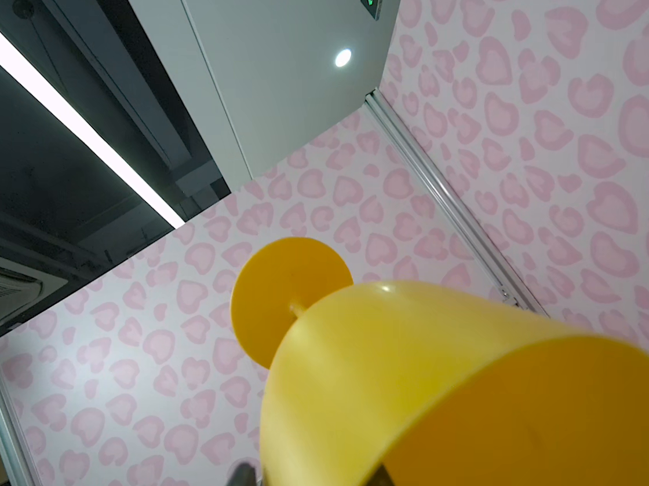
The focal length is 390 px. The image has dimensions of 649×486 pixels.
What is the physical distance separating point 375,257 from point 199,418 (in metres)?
0.495

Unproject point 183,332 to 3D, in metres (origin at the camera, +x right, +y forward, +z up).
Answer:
(-0.312, 0.834, -0.188)

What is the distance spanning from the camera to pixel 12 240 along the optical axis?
2.355 meters

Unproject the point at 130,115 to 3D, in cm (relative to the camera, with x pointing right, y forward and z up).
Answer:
(-131.2, 258.1, 79.6)

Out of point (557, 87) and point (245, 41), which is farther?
point (245, 41)

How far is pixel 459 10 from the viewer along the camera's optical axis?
64.3 centimetres

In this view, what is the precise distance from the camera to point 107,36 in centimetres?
211.2

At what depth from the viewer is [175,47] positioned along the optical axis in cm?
185.8

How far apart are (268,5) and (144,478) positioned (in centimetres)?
196.6

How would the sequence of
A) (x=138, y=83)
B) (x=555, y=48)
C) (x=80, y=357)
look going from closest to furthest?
1. (x=555, y=48)
2. (x=80, y=357)
3. (x=138, y=83)

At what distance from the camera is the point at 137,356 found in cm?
81.8

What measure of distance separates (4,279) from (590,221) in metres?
3.123

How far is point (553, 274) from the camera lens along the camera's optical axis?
73.6cm

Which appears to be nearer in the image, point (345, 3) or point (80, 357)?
point (80, 357)

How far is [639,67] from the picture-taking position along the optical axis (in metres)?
0.457

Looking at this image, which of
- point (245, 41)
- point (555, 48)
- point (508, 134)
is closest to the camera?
point (555, 48)

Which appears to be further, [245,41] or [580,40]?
[245,41]

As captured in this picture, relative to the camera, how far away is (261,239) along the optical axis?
35.23 inches

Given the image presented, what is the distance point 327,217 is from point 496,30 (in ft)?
1.509

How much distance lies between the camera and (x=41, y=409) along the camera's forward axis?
2.545ft

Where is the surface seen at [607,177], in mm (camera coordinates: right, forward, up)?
(380, 552, 81)

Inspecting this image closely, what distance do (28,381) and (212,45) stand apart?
5.510 ft

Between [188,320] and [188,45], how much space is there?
1529mm
